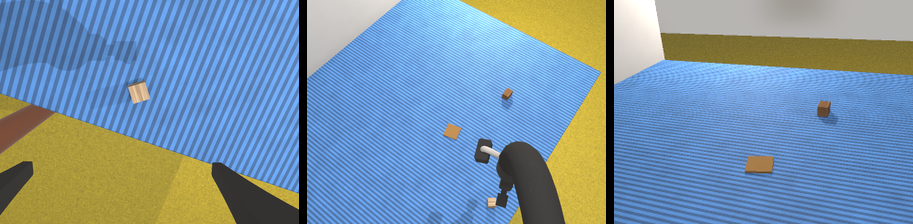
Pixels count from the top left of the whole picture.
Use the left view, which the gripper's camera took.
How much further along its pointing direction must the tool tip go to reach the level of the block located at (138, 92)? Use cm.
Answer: 27.8cm.
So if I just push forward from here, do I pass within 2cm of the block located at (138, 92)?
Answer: Yes.
